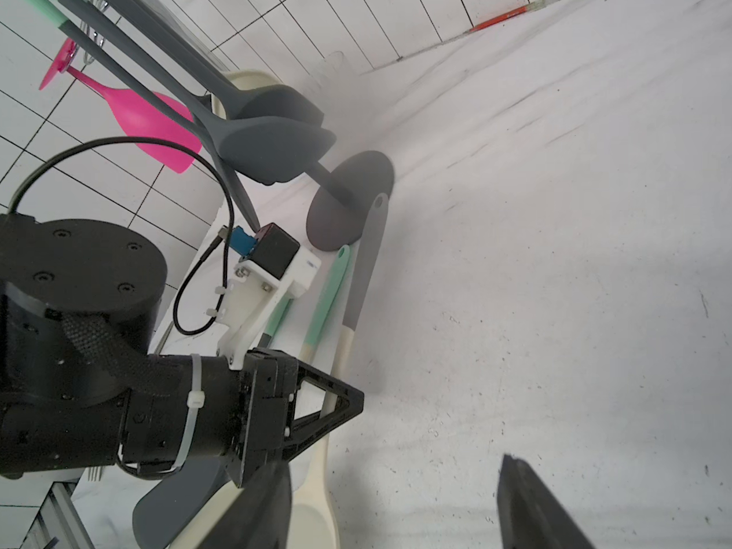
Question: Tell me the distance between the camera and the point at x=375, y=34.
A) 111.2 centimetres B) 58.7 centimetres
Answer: B

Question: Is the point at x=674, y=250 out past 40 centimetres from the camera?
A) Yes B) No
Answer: B

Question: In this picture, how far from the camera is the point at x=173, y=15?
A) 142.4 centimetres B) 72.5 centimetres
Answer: B

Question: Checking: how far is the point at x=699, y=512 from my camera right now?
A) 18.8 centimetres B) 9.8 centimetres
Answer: A

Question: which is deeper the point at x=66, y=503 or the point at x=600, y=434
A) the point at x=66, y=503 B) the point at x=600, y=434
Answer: A

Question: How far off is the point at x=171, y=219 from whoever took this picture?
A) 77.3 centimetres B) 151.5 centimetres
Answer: A

